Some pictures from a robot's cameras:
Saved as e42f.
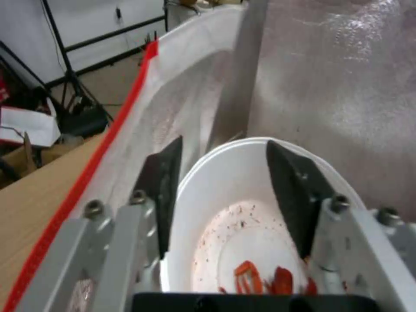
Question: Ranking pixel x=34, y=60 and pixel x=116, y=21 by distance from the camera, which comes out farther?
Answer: pixel x=116, y=21

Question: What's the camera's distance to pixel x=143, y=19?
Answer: around 2.79 m

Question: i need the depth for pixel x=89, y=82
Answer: around 2.43 m

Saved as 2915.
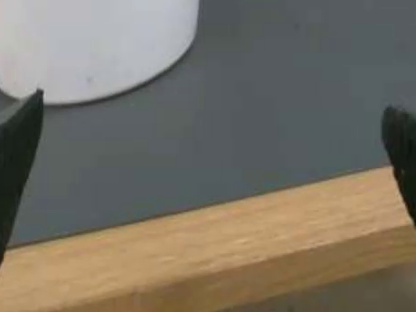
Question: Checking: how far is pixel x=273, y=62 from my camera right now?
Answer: around 0.35 m

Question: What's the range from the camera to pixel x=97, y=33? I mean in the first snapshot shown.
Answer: around 2.49 m

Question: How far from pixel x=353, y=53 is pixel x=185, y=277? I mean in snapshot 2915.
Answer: around 0.21 m

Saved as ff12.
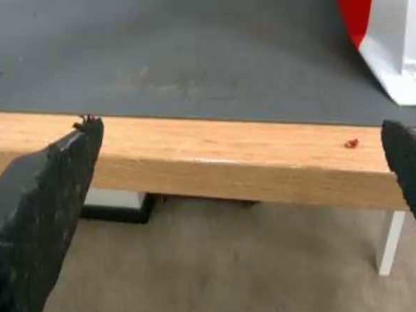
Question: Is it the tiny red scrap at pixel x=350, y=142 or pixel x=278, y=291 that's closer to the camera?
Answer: the tiny red scrap at pixel x=350, y=142

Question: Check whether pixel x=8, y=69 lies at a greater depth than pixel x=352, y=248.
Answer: no

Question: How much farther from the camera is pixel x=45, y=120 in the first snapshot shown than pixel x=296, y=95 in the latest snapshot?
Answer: 1.16 m

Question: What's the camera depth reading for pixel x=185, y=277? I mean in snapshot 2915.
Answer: around 0.22 m

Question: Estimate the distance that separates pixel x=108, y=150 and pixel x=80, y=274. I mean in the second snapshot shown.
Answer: around 0.08 m

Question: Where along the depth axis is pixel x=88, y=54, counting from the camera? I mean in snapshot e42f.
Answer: around 2.50 m

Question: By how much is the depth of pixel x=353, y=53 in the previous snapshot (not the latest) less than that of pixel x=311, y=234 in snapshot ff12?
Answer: 0.85 m

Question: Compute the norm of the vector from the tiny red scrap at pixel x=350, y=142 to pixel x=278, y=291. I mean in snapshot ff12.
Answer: around 0.92 m

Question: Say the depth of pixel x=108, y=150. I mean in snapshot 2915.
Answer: around 0.29 m

